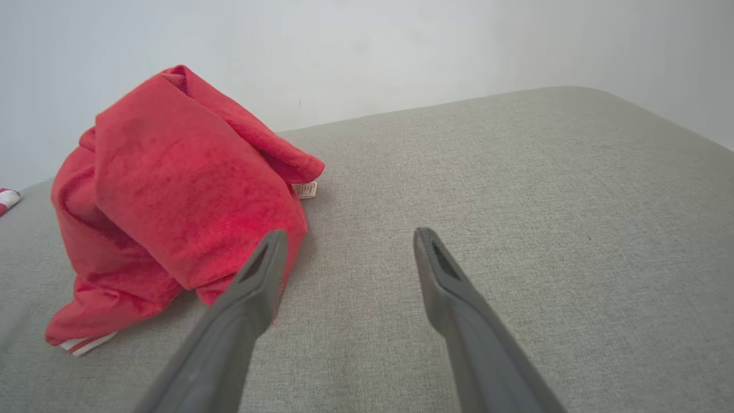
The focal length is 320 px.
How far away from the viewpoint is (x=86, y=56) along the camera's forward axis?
0.609m

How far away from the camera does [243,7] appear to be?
22.48 inches

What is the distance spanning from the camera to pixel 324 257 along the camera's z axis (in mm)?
240

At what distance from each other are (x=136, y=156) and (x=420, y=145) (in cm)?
26.5

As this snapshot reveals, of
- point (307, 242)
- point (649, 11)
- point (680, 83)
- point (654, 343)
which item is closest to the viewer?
point (654, 343)

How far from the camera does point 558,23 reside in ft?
1.907

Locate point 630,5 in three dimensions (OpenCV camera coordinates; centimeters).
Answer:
(46.2, -35.4, 56.3)

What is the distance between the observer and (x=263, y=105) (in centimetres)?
65.9

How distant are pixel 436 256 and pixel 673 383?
0.520ft

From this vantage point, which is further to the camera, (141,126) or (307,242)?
(307,242)

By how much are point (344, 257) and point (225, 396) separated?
17.7cm

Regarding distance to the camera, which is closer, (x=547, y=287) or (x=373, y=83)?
(x=547, y=287)

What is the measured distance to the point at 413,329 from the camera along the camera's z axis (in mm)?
188

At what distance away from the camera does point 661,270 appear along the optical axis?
7.54 inches

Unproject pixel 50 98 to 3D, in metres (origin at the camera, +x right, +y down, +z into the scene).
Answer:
(-0.671, -0.231, 0.648)

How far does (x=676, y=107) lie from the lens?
655mm

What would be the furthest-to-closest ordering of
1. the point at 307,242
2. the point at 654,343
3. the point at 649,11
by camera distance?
the point at 649,11, the point at 307,242, the point at 654,343

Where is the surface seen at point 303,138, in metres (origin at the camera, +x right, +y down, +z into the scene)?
(-0.088, -0.093, 0.443)

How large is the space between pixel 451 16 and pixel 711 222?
0.509 meters

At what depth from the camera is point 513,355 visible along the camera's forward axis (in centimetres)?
6.4

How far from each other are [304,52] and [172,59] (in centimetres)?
25.5

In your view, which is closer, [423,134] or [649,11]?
[423,134]

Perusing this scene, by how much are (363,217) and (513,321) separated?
0.449 feet
